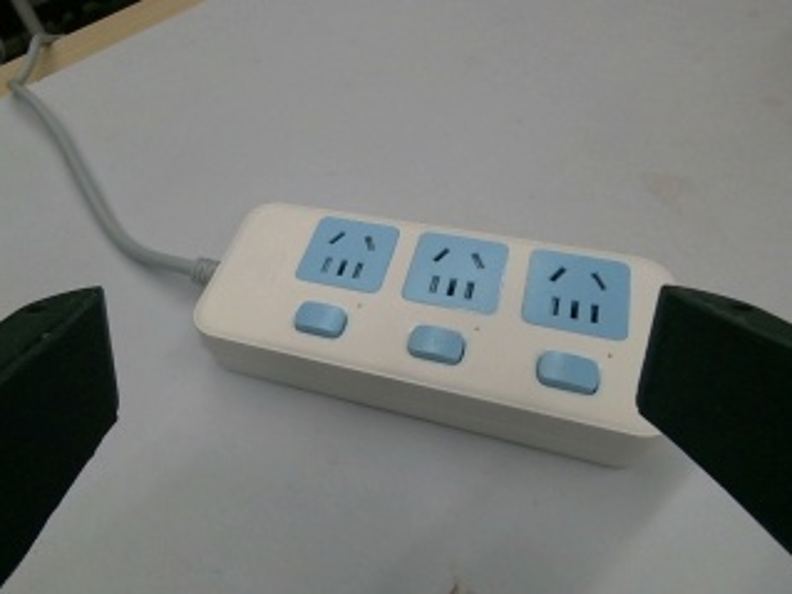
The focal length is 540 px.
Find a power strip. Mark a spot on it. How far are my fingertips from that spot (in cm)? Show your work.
Where the fingertips would meet: pixel (383, 334), depth ≈ 11.4 cm
Power strip: pixel (470, 329), depth ≈ 18.5 cm
Ahead = object depth - fingertip depth = 18.5 - 11.4 = 7.1 cm
Right of the fingertips ≈ 3.6 cm
Down from the fingertips ≈ 0.3 cm
Distance = sqrt(ahead^2 + right^2 + down^2) = sqrt(7.1^2 + 3.6^2 + 0.3^2) = 8.0 cm
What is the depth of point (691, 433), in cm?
8.5
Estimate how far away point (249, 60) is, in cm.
36.2
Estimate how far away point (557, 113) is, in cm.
29.2
